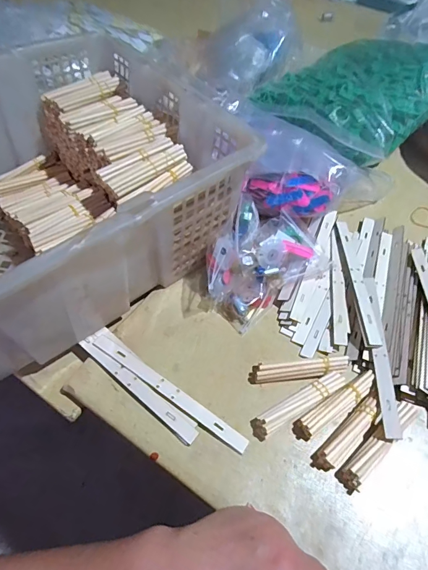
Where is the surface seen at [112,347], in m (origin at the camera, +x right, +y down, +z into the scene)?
(-0.113, 0.069, 0.423)

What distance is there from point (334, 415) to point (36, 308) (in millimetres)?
305

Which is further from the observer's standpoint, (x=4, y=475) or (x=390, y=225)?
(x=4, y=475)

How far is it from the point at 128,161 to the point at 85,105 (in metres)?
0.150

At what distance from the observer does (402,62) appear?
0.599 m

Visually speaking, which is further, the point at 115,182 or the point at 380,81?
the point at 380,81

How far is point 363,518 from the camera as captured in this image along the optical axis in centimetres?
34.8

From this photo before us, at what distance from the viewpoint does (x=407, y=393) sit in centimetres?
40.4

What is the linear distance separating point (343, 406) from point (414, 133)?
47.9cm

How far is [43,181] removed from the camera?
1.736 feet

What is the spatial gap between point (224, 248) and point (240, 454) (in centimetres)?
22.7

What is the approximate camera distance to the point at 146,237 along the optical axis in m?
0.370

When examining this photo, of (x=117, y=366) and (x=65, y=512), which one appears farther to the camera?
(x=65, y=512)

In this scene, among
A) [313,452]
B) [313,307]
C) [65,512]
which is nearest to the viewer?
[313,452]

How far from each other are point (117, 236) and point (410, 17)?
0.928 metres

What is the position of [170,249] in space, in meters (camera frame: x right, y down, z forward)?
(-0.047, -0.039, 0.414)

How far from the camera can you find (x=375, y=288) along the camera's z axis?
0.471m

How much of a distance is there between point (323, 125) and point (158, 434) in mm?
468

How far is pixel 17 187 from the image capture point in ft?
1.710

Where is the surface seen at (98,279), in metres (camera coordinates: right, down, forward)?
(-0.111, -0.005, 0.365)

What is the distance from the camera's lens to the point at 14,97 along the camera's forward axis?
0.509m

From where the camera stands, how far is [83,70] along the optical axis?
1.797ft

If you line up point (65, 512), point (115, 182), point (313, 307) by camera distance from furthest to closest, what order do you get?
point (65, 512) → point (313, 307) → point (115, 182)
